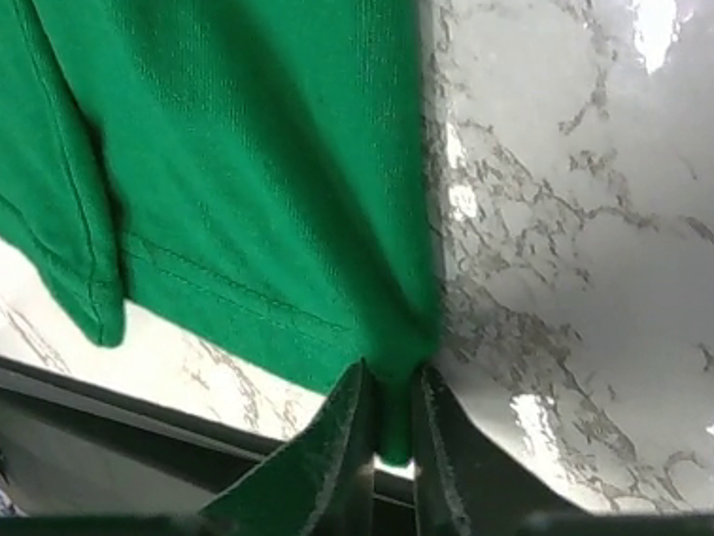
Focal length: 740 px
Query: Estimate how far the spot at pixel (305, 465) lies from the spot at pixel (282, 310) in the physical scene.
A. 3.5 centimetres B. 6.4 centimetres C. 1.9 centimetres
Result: B. 6.4 centimetres
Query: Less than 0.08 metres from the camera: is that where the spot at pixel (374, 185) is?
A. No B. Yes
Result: A. No
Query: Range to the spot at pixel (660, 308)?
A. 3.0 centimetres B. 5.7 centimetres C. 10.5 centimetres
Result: C. 10.5 centimetres
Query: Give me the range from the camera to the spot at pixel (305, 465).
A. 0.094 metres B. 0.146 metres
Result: A. 0.094 metres
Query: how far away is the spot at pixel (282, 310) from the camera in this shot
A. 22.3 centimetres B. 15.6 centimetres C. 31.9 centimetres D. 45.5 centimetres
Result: B. 15.6 centimetres
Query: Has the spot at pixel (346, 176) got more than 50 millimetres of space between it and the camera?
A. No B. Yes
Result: B. Yes
